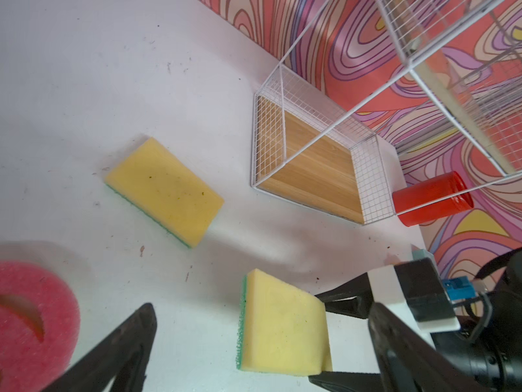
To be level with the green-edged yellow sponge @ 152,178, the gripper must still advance 6 inches.
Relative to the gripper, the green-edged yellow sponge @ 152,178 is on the left.
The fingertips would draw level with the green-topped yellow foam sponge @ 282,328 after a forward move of 2 inches.
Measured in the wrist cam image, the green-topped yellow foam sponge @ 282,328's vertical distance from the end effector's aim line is 4 inches down.
